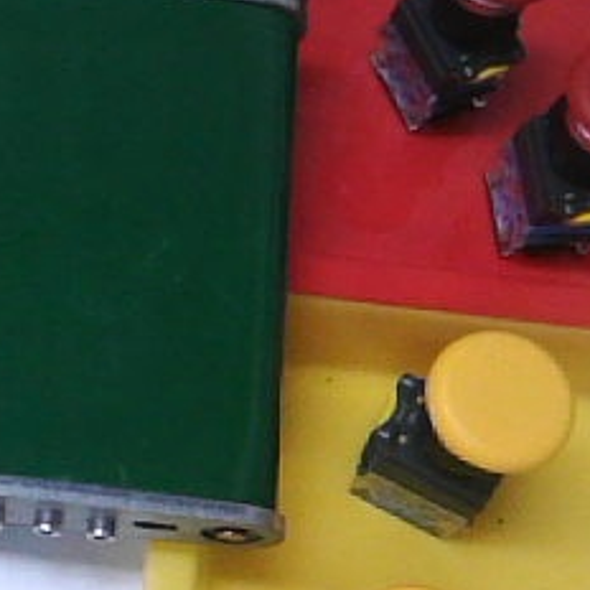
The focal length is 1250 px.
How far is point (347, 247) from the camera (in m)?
0.414
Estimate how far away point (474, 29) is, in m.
0.387
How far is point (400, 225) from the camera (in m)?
0.418
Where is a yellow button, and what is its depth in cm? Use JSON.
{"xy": [497, 392], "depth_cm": 32.0}
